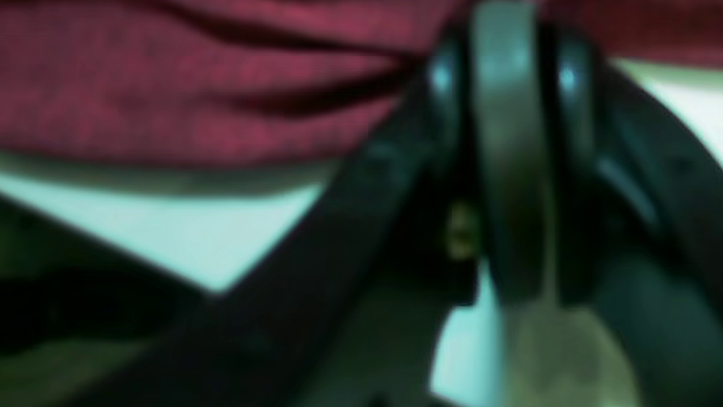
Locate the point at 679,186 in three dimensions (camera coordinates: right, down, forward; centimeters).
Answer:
(3.4, -0.1, 7.3)

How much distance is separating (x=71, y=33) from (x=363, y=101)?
0.059 meters

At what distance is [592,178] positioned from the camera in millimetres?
87

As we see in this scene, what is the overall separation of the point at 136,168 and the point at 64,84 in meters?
0.020

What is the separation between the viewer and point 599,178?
86 mm

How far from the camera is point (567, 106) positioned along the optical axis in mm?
90

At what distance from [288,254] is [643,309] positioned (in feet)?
0.129

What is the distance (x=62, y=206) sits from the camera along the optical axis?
15.3cm

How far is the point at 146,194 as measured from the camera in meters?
0.146

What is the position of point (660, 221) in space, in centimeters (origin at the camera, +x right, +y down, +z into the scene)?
(3.1, 0.2, 7.2)

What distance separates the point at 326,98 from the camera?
12.8 centimetres

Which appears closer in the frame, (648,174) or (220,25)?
(648,174)

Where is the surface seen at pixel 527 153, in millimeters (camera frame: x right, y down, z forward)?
(21, -6, 91)

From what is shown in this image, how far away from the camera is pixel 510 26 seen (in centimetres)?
9.3

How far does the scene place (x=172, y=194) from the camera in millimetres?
144

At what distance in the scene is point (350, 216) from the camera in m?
0.078

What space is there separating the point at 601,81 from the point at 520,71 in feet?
0.036

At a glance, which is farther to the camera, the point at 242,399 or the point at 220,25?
the point at 220,25

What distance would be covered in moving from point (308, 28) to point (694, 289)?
3.23 inches

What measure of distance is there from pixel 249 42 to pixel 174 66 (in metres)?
0.014
